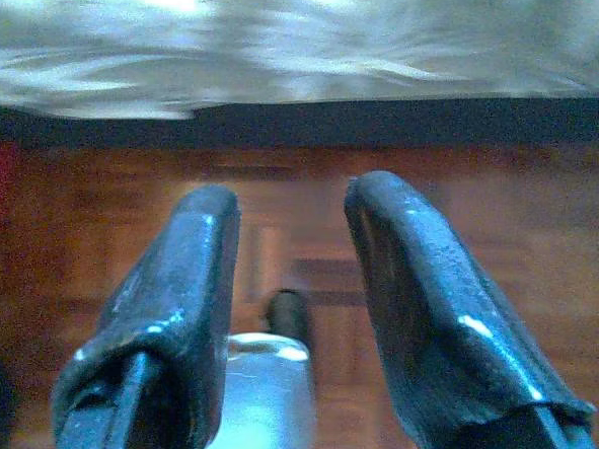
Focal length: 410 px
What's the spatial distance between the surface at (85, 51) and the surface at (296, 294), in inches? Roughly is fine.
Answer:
18 inches
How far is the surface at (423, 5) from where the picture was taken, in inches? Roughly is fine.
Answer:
13 inches
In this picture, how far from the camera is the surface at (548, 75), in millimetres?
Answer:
407 millimetres
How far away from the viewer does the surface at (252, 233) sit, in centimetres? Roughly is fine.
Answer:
70 centimetres
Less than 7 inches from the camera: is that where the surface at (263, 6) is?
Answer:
nope
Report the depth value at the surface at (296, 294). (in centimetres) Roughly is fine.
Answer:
67 centimetres
